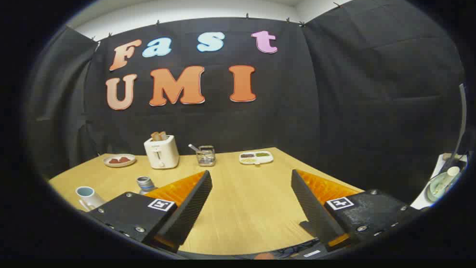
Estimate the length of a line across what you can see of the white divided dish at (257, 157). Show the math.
True span ≈ 16.9 cm
Edges: (238, 159), (273, 157)
Apparent span = sqrt((273 - 238)^2 + (159 - 157)^2) = 35 px
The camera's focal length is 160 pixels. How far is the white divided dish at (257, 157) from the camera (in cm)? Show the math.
Depth = focal length * true span / apparent span = 160 * 16.9 / 35 = 77.3 cm
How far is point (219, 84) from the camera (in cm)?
91.8
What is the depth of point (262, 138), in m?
0.950
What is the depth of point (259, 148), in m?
0.946
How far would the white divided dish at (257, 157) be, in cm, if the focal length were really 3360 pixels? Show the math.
Depth = focal length * true span / apparent span = 3360 * 16.9 / 35 = 1622.4 cm
